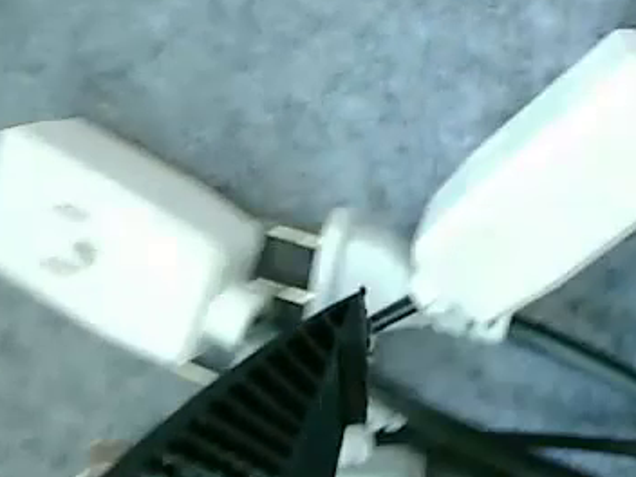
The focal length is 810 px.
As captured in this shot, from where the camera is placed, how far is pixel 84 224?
15.3 centimetres

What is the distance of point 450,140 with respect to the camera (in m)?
0.145

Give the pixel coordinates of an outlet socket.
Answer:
[103,244]

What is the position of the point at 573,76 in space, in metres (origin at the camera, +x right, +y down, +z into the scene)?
(0.041, -0.026, 0.129)

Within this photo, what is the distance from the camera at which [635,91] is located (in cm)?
11.5

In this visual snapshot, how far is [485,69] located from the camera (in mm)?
137

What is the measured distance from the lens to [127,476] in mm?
93

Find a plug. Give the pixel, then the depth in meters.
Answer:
(571, 181), 0.123 meters

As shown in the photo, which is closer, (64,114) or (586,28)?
(586,28)

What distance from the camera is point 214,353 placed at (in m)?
0.183

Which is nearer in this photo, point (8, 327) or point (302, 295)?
point (302, 295)

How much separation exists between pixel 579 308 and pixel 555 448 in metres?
0.035

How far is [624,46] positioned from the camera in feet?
0.393

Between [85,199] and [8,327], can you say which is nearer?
[85,199]

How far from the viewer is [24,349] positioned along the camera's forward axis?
205 mm

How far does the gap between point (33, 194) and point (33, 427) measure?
8.6 centimetres

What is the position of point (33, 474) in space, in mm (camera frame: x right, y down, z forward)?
(-73, 61, 226)

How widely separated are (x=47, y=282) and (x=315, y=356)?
6.6cm
